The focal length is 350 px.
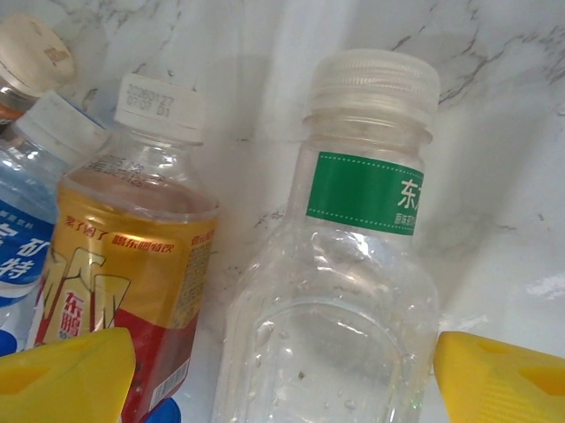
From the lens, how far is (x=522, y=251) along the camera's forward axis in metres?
0.122

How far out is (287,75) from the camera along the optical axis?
0.455ft

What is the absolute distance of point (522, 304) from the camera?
0.408ft

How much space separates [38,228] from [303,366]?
0.389 ft

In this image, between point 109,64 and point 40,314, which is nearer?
point 40,314

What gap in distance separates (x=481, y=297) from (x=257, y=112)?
113mm

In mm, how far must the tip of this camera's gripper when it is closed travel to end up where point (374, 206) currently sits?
46

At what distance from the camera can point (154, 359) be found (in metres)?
0.128

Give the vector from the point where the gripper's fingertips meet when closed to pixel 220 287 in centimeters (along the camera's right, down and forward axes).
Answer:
(-3.0, -0.2, 7.0)

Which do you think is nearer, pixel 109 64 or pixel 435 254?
pixel 435 254

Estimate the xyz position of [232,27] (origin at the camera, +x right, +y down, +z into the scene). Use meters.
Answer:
(-0.021, -0.077, 0.143)

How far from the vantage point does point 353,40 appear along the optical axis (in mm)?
129

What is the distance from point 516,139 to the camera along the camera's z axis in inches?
4.63

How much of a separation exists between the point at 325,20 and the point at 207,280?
0.122 meters

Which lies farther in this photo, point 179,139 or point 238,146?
point 238,146

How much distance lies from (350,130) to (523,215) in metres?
0.071

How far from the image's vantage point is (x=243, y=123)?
0.147 meters

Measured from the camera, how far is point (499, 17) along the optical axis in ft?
0.374

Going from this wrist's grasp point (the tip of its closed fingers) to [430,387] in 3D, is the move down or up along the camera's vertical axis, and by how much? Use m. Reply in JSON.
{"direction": "down", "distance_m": 0.034}

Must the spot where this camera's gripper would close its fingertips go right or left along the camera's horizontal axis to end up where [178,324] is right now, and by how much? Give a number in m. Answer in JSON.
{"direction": "left", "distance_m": 0.040}

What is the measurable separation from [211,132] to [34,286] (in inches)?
4.25

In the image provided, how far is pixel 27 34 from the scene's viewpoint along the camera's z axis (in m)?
0.146

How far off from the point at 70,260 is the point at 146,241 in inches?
1.03

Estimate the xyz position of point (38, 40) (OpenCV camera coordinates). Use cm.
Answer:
(-10.6, -7.5, 14.9)

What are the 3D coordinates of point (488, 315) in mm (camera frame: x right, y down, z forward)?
(77, 38, 128)
